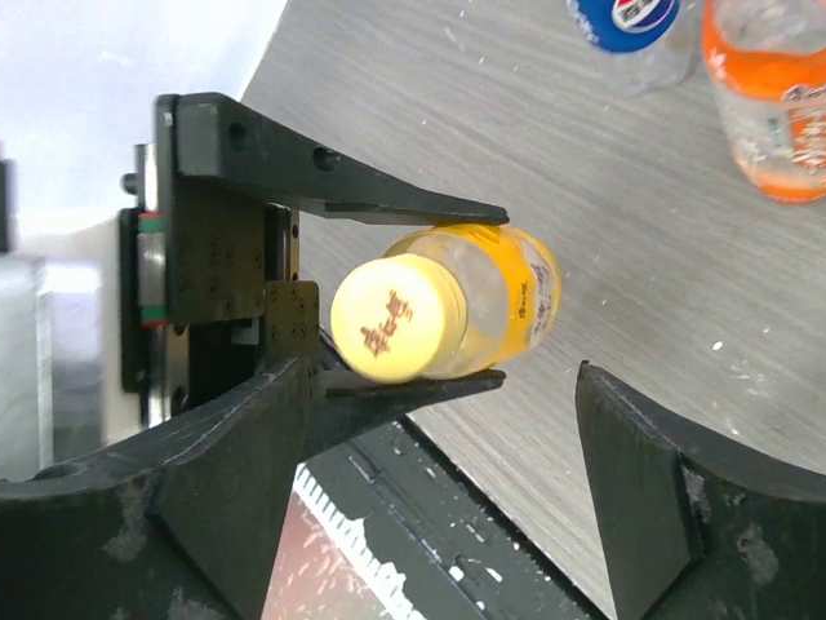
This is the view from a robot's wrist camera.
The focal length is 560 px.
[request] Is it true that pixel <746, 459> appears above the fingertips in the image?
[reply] No.
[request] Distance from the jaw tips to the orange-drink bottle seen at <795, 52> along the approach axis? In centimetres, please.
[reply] 11.4
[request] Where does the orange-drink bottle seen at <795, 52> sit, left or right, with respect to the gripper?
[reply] right
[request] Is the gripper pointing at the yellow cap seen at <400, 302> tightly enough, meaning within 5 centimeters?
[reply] Yes.
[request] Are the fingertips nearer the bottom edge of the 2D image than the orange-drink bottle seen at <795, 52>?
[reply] Yes.
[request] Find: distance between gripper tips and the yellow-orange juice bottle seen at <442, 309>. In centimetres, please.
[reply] 2.7
